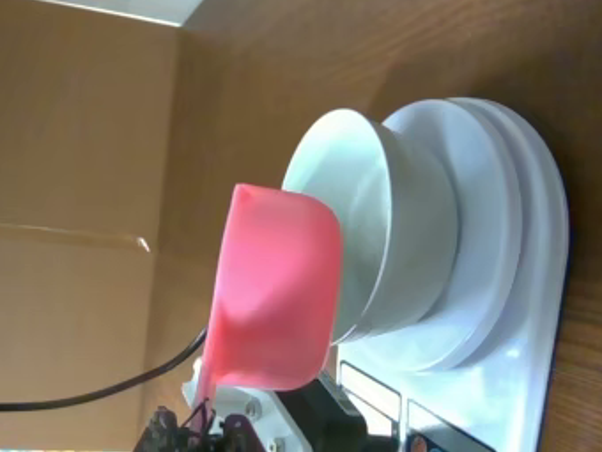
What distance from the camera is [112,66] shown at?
1028 millimetres

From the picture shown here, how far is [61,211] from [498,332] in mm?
896

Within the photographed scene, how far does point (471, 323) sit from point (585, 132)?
9.7 cm

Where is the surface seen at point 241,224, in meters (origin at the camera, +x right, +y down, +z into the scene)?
(-0.012, 0.000, 0.115)

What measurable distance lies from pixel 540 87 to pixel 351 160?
97 millimetres

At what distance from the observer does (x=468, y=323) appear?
27.0cm

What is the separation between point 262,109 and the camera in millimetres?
634

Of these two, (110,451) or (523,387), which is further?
(110,451)

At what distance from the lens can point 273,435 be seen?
0.22 meters

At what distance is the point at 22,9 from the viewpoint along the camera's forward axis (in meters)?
0.96

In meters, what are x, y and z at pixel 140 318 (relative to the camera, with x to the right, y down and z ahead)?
(-0.305, 0.175, 1.060)

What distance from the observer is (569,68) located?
0.936 feet

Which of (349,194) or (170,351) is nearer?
(349,194)

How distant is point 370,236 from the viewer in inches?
12.79

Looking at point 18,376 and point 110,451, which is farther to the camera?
point 110,451

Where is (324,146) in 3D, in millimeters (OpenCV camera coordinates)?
(12, -44, 322)

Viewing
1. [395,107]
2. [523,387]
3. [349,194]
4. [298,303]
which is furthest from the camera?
[395,107]

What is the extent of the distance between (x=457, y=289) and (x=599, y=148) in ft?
0.28

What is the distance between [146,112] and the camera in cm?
105.5

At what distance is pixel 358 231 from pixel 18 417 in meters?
0.90

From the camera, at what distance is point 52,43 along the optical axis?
983 mm

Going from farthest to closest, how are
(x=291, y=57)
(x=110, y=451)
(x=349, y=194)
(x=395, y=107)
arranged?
1. (x=110, y=451)
2. (x=291, y=57)
3. (x=395, y=107)
4. (x=349, y=194)

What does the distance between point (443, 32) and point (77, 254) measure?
825 millimetres
